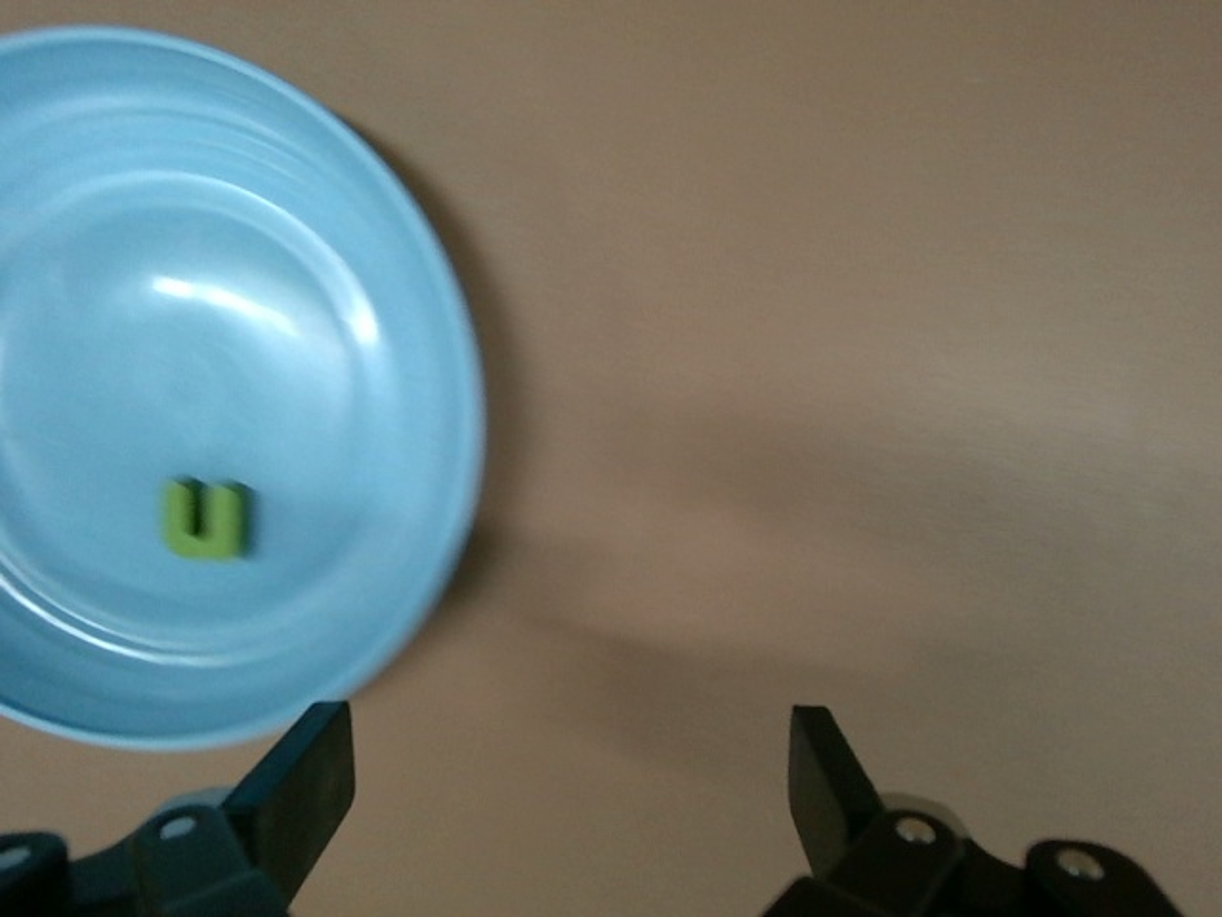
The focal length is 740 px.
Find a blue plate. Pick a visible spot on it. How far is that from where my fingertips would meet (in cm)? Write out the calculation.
Where the fingertips would meet: at (570, 746), depth ≈ 16.4 cm
Blue plate: at (413, 287), depth ≈ 20.4 cm
Forward = object depth - fingertip depth = 20.4 - 16.4 = 4.0 cm
Right of the fingertips ≈ -4.6 cm
Down from the fingertips ≈ -11.2 cm
Total distance = √(forward² + right² + down²) = √(4.0² + (-4.6)² + (-11.2)²) = 12.8 cm
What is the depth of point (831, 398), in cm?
22.2
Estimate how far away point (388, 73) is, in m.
0.212
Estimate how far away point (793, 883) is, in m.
0.086
